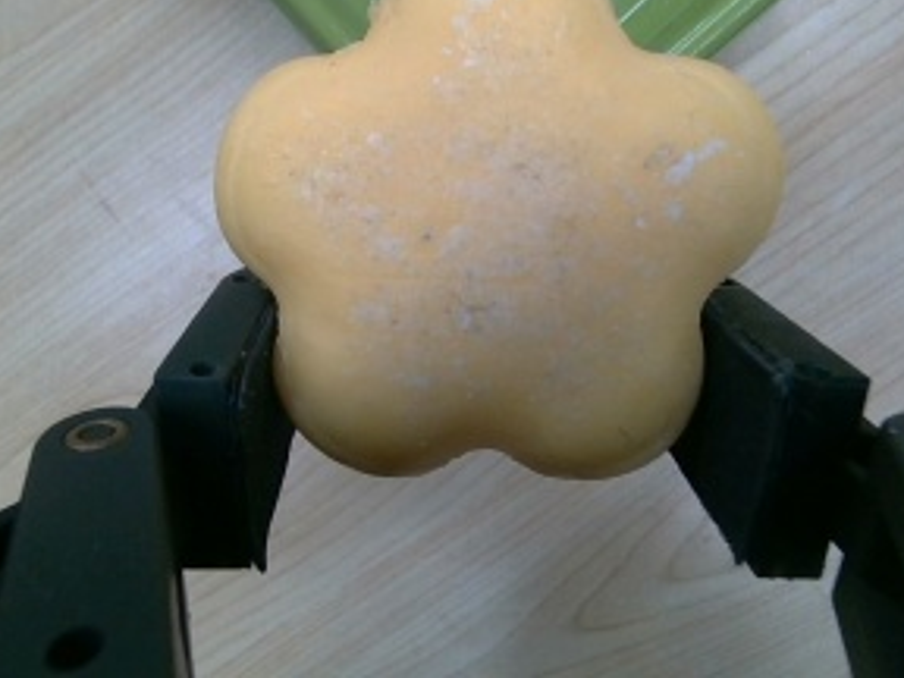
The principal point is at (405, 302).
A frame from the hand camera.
Locate the flower-shaped orange soap in 3D relative to the camera. Output x, y, z in inches, where the axes are x right, y down, z forward. 0.4, -0.5, 2.7
